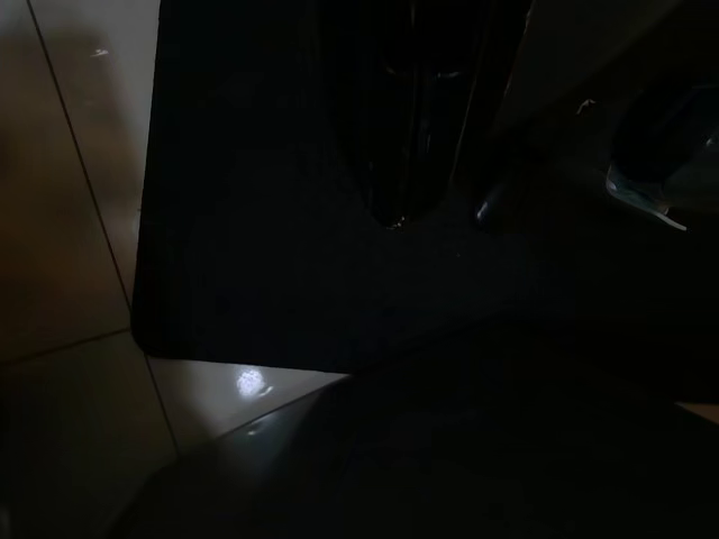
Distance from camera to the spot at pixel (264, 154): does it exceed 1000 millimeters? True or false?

False

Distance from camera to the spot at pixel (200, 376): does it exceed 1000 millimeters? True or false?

False

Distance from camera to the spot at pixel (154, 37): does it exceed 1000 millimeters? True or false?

False

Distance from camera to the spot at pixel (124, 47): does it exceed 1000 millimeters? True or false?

False

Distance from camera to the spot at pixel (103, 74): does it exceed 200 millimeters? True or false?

True

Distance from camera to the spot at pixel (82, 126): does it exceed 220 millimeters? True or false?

True

